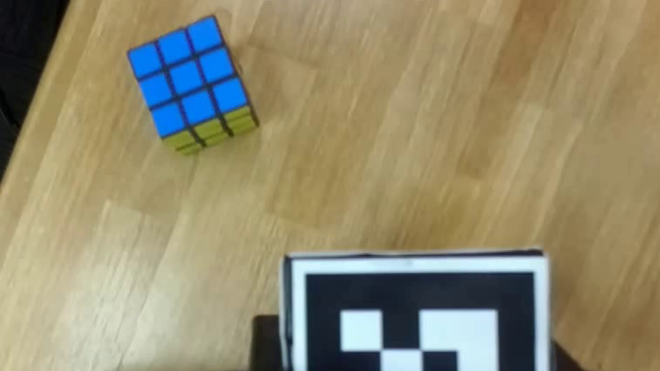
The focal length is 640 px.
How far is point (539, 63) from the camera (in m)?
0.203
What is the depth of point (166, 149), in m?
0.217
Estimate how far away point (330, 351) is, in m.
0.126
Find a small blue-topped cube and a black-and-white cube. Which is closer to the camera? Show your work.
Small blue-topped cube: at (184, 69), depth: about 18.5 cm
Black-and-white cube: at (416, 330), depth: about 12.7 cm
Comparison: 12.7 < 18.5
Answer: black-and-white cube
